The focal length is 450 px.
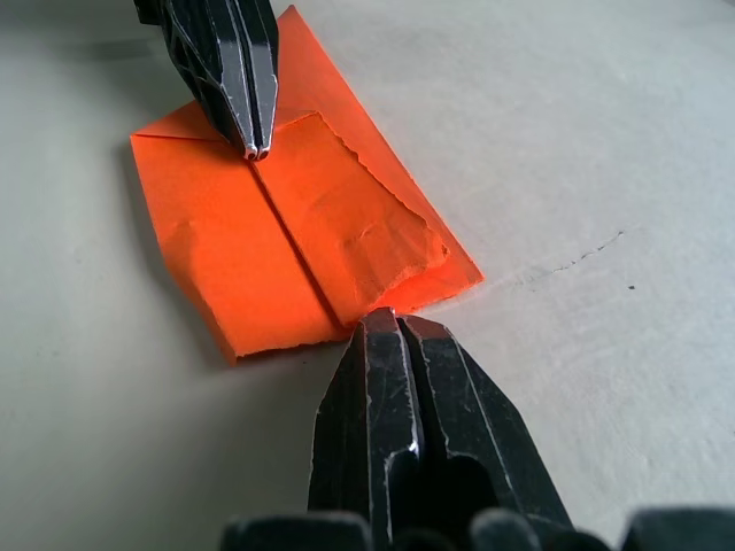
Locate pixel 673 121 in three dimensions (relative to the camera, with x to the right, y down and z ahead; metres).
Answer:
(0.117, -0.058, 0.170)

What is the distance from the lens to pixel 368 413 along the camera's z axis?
63 mm

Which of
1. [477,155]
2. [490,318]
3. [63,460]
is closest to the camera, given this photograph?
[63,460]

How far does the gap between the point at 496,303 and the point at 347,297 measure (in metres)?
0.038

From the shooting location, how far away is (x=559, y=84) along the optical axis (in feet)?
0.578

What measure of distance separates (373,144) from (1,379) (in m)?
0.113

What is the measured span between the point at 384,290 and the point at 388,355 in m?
0.037

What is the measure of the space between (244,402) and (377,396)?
0.045 meters

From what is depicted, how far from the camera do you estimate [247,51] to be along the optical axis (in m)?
0.126

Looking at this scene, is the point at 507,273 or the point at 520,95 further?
the point at 520,95

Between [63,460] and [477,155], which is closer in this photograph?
[63,460]

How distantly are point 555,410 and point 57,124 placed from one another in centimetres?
16.8

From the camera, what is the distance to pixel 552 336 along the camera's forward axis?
0.109m

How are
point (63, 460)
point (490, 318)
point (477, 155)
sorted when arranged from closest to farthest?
point (63, 460), point (490, 318), point (477, 155)

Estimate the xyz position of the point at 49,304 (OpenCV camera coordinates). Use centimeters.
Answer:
(-7.7, 0.8, 10.7)

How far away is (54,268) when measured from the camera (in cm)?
11.3

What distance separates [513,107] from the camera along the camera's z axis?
0.537 ft

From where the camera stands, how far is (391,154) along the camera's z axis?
5.50 inches

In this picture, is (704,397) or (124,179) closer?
(704,397)

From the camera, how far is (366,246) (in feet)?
0.381

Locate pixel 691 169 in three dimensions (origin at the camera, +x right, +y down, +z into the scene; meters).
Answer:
(0.112, -0.036, 0.153)

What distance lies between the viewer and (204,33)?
0.407ft

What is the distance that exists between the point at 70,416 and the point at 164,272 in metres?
0.040
